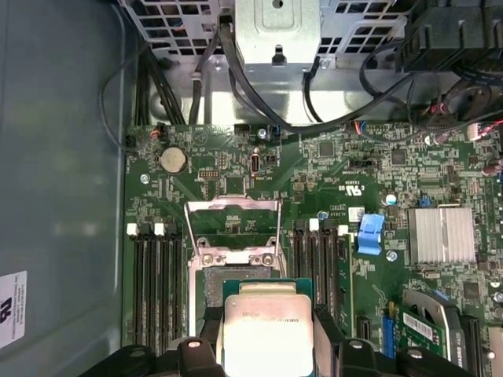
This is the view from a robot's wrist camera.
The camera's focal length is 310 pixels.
### Tell me if the blue connector would slide into a 0.3 inches opening without touching the sides.
No.

### How far from the cpu cover seen at (x=233, y=202) is the blue connector seen at (x=368, y=234), in inches? Use a full sentence.
A string stretched from the blue connector to the cpu cover would measure 4.2 inches.

### Give me the depth of the blue connector. Report lengths in inches. Use a full sentence.
The distance between the lens and the blue connector is 9.5 inches.

### how long is the blue connector actually, not in the image
Report lengths in inches. Use a full sentence.
From one end to the other, the blue connector is roughly 1.2 inches.

### What depth does the camera see the silver heatsink at, in inches? Use a full sentence.
In camera coordinates, the silver heatsink has a depth of 9.2 inches.

